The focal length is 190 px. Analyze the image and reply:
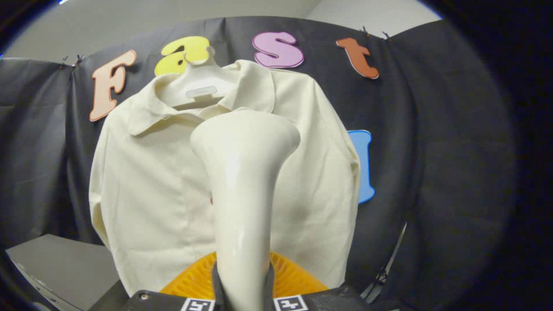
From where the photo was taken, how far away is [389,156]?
662 mm

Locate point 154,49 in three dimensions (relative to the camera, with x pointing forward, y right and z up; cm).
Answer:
(50.9, -44.6, 50.4)

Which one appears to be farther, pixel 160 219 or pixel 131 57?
pixel 131 57

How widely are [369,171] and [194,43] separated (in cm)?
84.4

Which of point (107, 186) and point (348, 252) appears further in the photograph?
point (348, 252)

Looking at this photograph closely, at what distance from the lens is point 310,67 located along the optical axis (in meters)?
0.616

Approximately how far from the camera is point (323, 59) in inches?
24.72

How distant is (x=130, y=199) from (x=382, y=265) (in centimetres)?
118.0

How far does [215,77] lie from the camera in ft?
0.890

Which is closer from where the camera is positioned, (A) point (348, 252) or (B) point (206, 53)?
(A) point (348, 252)

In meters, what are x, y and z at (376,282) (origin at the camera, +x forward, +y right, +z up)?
(0.814, 0.716, -0.897)

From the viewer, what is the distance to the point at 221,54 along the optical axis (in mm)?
564

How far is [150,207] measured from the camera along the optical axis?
0.207 m

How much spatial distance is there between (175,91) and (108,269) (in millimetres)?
457

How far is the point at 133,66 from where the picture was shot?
1.600 ft

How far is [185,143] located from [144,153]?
0.065 meters

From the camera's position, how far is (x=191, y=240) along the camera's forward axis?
21.1 centimetres

